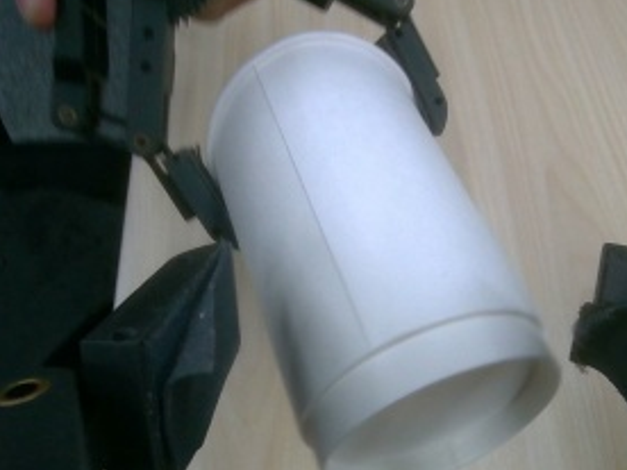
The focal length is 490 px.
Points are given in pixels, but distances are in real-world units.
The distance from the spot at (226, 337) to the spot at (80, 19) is five inches.
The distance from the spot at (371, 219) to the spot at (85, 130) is four inches.
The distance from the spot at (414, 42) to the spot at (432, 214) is three inches.
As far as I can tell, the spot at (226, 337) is four inches from the camera.
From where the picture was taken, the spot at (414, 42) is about seven inches away.
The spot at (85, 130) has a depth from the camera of seven inches.
